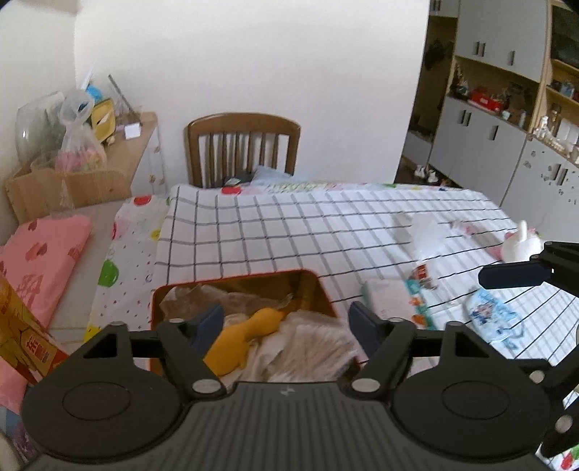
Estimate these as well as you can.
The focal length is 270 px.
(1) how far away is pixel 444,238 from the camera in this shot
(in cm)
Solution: 48.7 cm
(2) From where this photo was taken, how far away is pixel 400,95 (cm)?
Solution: 118.5 cm
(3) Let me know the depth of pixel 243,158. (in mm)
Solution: 1114 mm
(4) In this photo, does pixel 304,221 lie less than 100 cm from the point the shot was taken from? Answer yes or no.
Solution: yes
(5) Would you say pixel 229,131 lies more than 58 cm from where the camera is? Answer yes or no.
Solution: yes
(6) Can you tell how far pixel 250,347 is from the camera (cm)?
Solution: 24.2 cm
